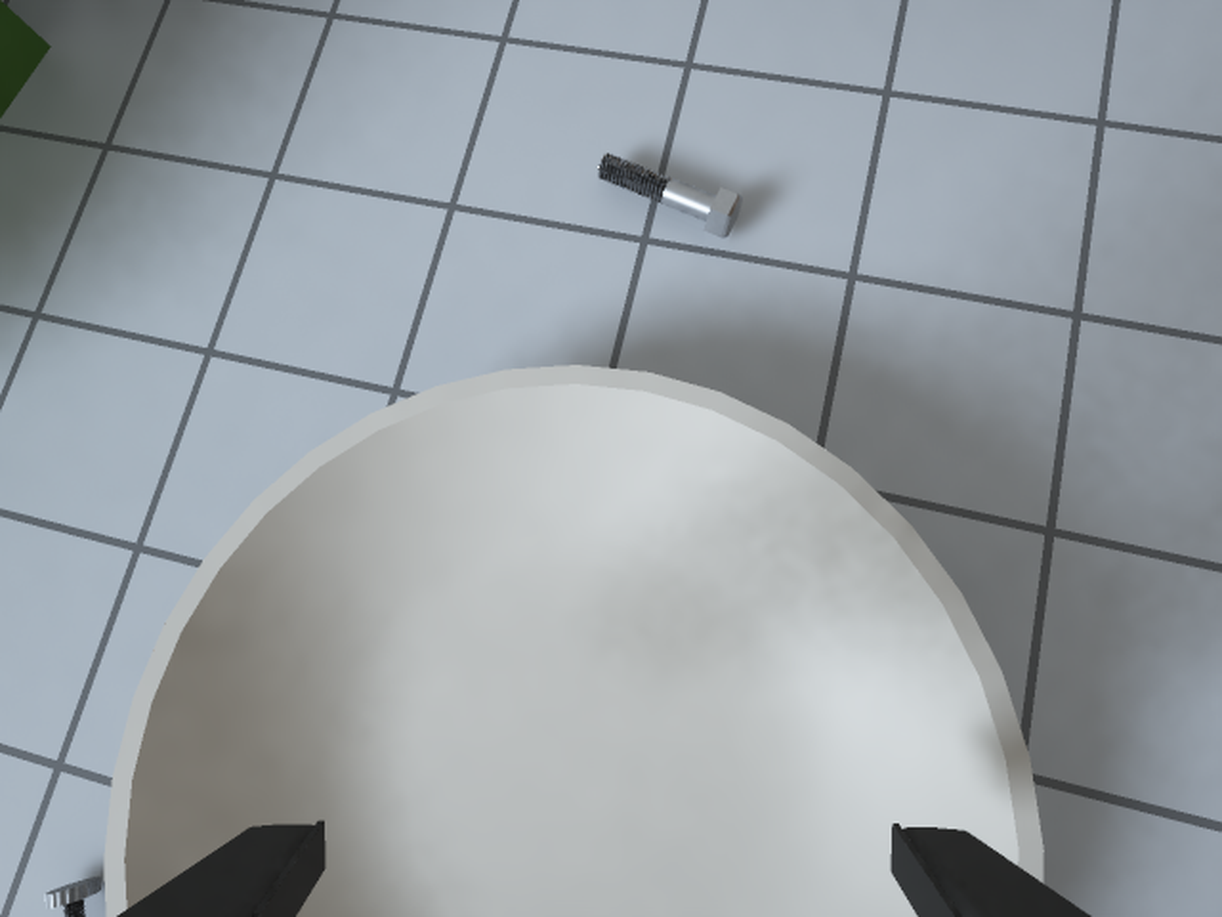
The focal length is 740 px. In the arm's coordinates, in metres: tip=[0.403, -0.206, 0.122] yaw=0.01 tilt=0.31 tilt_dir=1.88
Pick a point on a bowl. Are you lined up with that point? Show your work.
Bowl: pixel (571, 669)
Going straight down, the gripper lands at: (627, 787)
Offset right in the image ≈ -0.009 m
Offset up in the image ≈ 0.017 m
Image right, in the arm's axes = (cos(yaw), sin(yaw)) = (cos(0.01), sin(0.01)) = (1.000, 0.010)
Image up, in the arm's axes = (-sin(yaw), cos(yaw)) = (-0.010, 1.000)
Move = offset right × image right + offset up × image up = -0.009 × (1.000, 0.010) + 0.017 × (-0.010, 1.000) = (-0.009, 0.017) m
Target = tip + move = (0.403, -0.206) + (-0.009, 0.017) = (0.394, -0.189) m
Length of the move = √((-0.009)² + 0.017²) = 0.019 m
Lined up (within 0.02 m)? 0.019 < 0.02, so yes
